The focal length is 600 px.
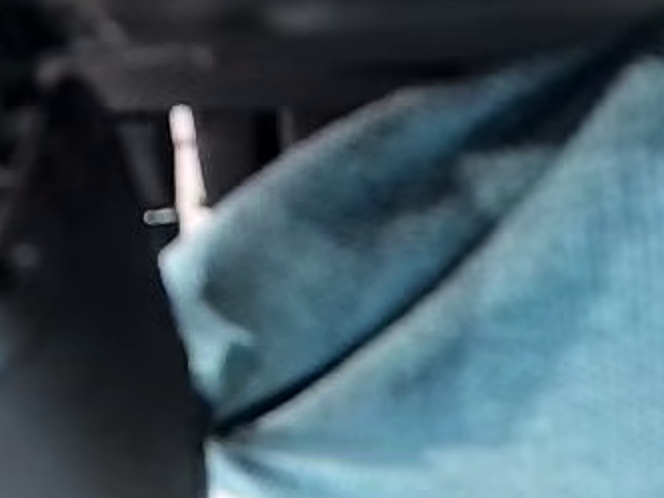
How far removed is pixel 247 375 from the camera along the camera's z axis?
88mm

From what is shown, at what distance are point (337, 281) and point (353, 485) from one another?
0.097 ft

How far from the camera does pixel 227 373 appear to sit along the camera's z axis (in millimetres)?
88

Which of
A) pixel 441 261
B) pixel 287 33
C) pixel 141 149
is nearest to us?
pixel 287 33

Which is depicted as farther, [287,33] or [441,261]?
[441,261]

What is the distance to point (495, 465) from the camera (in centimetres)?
8.1

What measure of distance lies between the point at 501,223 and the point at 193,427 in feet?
0.16

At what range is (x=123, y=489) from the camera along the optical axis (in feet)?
0.24

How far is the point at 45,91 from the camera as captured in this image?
55mm

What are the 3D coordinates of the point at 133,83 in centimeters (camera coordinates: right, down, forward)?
(-2.3, -1.9, 6.7)

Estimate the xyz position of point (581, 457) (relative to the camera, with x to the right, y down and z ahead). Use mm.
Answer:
(31, 26, 78)

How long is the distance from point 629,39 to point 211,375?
0.219 ft

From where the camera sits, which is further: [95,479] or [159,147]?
[159,147]

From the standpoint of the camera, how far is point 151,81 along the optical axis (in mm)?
68

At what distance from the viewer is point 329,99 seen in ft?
0.25

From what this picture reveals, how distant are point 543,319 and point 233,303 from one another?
0.140 ft

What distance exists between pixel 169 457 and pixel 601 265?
2.22 inches

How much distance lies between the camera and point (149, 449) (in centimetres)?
7.3

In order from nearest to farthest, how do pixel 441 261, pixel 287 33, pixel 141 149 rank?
1. pixel 287 33
2. pixel 441 261
3. pixel 141 149

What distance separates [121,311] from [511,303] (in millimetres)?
45

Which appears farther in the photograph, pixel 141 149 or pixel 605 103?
pixel 141 149

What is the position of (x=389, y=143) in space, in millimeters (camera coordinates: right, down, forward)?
(7, -13, 76)

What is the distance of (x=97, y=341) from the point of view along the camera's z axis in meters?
0.06
